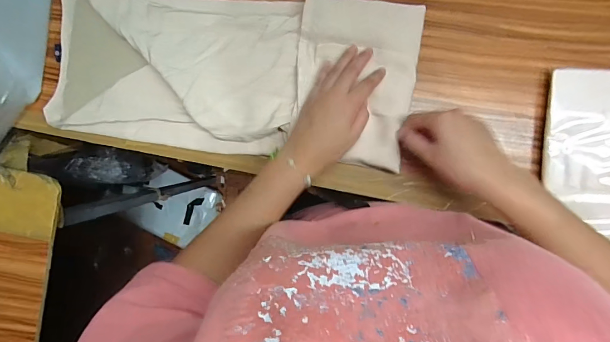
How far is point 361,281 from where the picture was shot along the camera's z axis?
22.0 cm

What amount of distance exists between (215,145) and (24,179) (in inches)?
11.62

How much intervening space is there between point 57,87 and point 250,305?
18.95 inches

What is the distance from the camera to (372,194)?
18.61 inches

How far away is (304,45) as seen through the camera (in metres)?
0.440

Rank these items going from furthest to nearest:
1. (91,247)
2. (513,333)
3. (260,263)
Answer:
(91,247)
(260,263)
(513,333)

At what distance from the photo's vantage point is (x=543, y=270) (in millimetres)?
207

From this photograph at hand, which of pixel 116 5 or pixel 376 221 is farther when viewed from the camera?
pixel 116 5

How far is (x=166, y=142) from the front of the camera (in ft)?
1.595

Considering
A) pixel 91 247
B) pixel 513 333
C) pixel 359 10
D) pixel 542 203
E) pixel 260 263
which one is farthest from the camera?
pixel 91 247

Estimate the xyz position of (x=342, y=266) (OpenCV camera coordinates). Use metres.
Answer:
(0.023, 0.058, 0.227)

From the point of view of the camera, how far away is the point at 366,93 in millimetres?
415

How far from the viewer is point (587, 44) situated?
43.4cm

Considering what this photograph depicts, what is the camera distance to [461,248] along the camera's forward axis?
0.761ft

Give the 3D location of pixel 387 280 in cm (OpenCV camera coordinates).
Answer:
(4.9, 6.5, 22.1)

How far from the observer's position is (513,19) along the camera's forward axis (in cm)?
44.7

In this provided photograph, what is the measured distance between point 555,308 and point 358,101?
0.887 ft

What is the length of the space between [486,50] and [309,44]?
0.222 meters

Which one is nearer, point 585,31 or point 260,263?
point 260,263

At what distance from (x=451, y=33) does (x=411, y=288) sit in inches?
14.13

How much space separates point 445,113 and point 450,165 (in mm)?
53

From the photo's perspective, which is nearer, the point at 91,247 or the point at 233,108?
the point at 233,108

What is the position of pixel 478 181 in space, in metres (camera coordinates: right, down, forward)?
(0.162, 0.009, 0.347)
